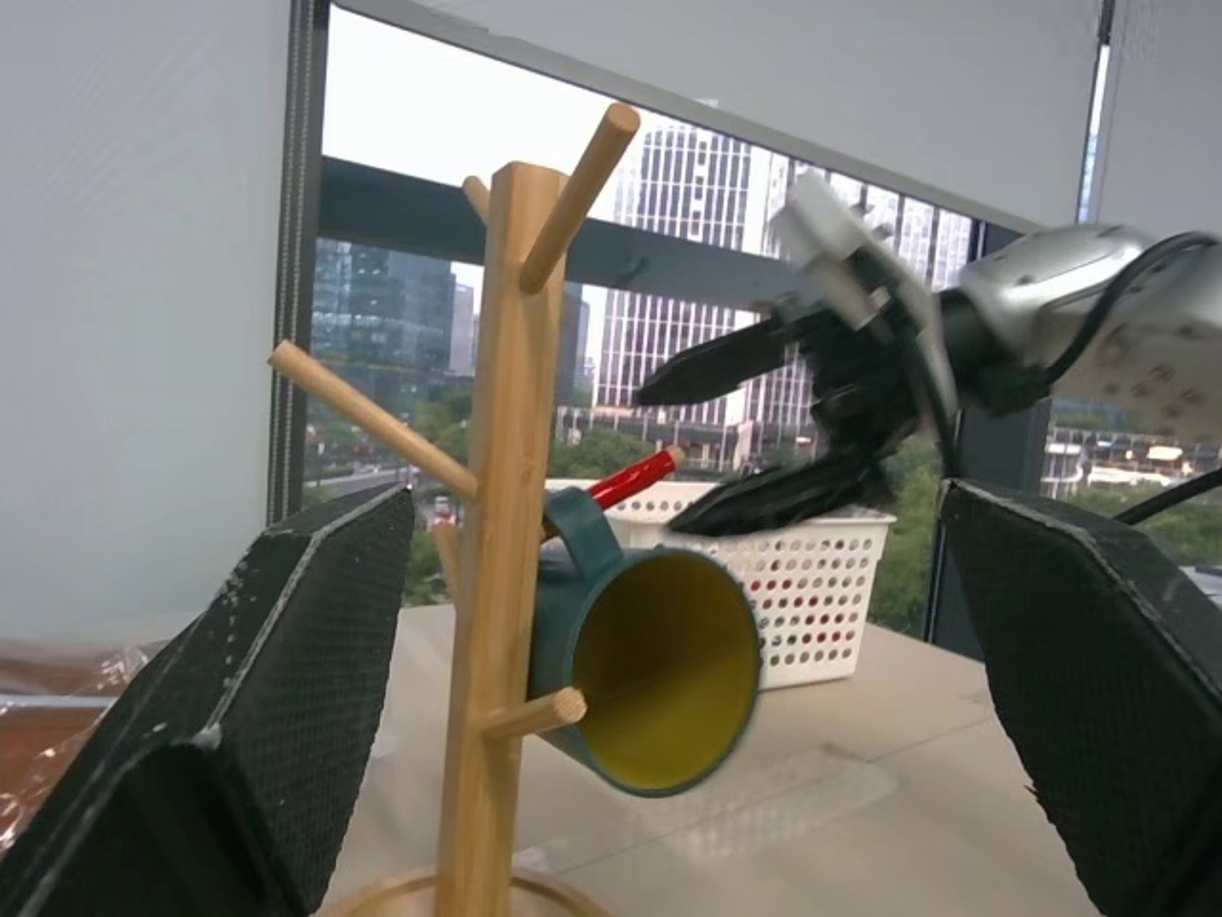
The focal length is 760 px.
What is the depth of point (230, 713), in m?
0.057
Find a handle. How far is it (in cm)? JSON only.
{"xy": [569, 511], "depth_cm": 23.9}
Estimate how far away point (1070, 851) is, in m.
0.071
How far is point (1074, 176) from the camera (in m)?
1.252
